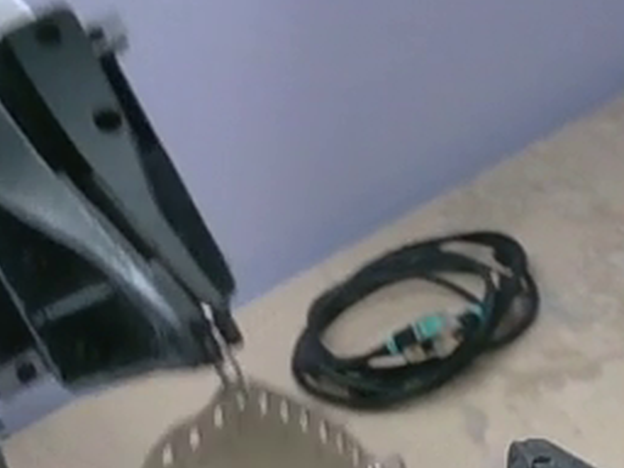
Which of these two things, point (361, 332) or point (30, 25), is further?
point (361, 332)

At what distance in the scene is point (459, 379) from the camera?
66.4cm

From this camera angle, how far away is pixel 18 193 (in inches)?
10.63

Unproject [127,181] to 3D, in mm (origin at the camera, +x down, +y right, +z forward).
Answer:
(-14, -48, 274)

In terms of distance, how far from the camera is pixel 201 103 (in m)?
0.835

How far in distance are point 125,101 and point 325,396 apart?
410mm

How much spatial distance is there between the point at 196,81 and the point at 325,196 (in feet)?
0.493

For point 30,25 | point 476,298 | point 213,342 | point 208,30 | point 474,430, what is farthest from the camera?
point 208,30

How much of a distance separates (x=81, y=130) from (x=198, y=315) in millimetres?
71

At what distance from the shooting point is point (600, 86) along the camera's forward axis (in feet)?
3.235

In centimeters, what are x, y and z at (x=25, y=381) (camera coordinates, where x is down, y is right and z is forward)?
(4.3, -8.4, 30.5)

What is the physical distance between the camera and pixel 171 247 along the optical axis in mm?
257

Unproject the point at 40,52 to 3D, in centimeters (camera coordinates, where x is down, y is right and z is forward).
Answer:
(-5.1, -7.6, 29.3)

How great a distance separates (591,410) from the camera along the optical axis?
0.591m

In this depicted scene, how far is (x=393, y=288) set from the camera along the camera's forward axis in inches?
31.18

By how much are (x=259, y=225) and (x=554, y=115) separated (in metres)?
0.298

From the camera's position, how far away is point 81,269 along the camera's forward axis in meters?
0.273

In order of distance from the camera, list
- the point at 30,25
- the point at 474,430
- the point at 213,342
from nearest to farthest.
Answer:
the point at 213,342 → the point at 30,25 → the point at 474,430

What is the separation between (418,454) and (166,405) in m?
0.225

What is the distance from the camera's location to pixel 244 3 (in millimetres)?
827

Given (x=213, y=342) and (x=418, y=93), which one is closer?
(x=213, y=342)

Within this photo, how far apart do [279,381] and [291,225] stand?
187mm
